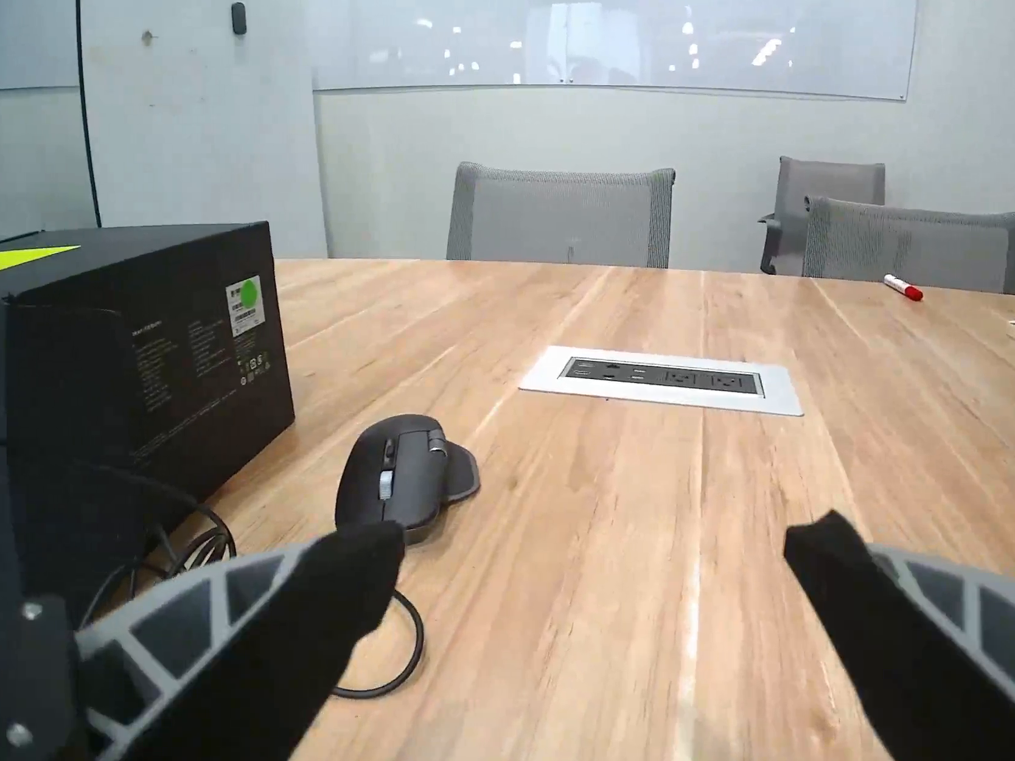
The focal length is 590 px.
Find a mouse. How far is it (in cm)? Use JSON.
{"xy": [403, 472], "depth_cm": 31.8}
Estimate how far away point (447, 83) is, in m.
2.697
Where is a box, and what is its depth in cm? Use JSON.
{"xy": [56, 355], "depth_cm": 22.1}
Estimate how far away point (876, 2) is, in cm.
225.3
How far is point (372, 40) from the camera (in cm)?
268.1
